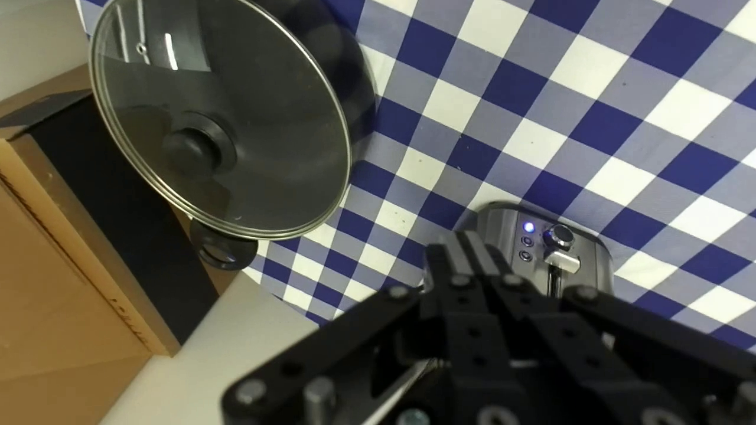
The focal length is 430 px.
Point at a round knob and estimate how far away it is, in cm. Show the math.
Position in the image: (557, 236)
Edge pixels: (544, 233), (574, 239)
Size in pixels = √((574 − 544)² + (239 − 233)²) = 31 px
Actual size ≈ 2.4 cm
Depth = focal length × actual size ÷ size in pixels = 430 × 2.4 ÷ 31 = 33.3 cm
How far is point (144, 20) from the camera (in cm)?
37.6
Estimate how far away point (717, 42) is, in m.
0.328
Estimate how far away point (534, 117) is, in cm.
40.7
